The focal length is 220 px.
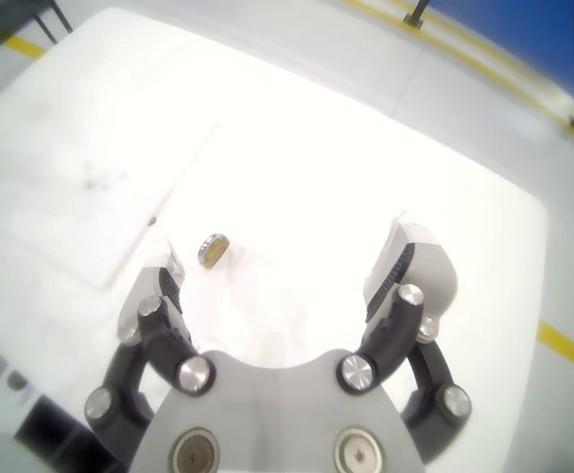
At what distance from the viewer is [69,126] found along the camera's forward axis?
31.8 centimetres

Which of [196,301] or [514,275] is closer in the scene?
[196,301]

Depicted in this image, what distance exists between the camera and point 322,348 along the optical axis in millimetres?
268

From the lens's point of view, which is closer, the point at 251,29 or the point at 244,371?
the point at 244,371

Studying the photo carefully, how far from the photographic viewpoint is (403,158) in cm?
35.4

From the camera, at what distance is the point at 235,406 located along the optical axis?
0.052m

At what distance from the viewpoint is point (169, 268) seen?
0.105 m

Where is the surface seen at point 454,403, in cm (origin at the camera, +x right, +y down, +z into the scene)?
(5.3, 5.5, 6.2)

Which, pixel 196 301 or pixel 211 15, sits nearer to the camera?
pixel 196 301

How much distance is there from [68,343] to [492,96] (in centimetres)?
219.7

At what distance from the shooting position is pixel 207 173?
1.042 feet

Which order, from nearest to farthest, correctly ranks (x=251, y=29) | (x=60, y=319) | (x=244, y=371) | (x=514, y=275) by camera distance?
1. (x=244, y=371)
2. (x=60, y=319)
3. (x=514, y=275)
4. (x=251, y=29)

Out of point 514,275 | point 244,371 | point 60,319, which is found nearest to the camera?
point 244,371

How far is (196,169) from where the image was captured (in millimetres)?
317

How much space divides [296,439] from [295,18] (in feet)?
6.376

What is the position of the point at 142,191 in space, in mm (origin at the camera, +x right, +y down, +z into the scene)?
(-203, -52, 300)

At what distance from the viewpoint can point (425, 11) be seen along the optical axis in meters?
1.372

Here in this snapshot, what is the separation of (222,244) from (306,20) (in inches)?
70.11

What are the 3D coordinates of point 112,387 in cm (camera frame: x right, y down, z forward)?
(-5.9, 5.4, 6.8)

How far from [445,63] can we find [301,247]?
1859 mm

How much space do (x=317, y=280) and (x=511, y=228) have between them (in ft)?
1.131

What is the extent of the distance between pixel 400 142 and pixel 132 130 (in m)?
0.438

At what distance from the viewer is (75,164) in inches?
11.87
